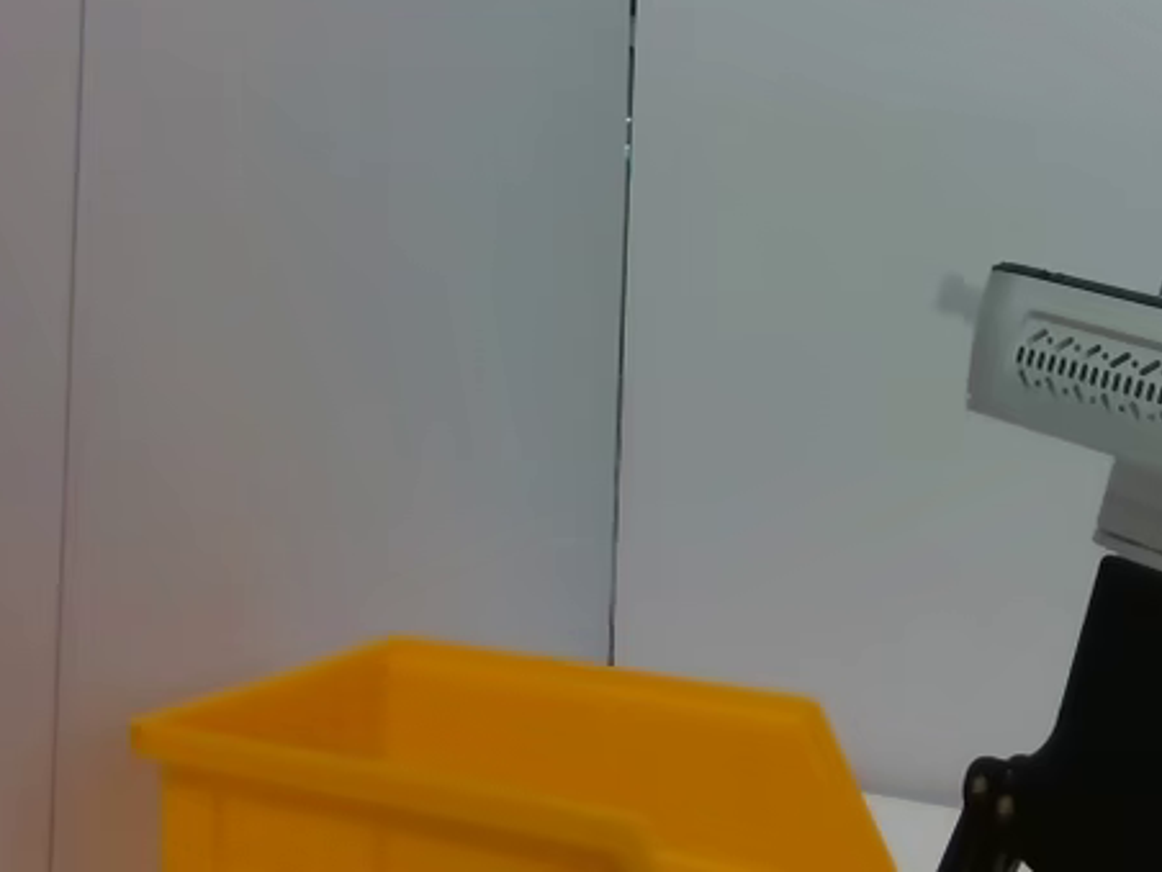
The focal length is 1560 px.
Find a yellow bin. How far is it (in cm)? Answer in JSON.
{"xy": [412, 796], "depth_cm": 45.7}
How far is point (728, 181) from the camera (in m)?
0.875
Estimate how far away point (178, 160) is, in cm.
57.4
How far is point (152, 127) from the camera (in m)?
0.562
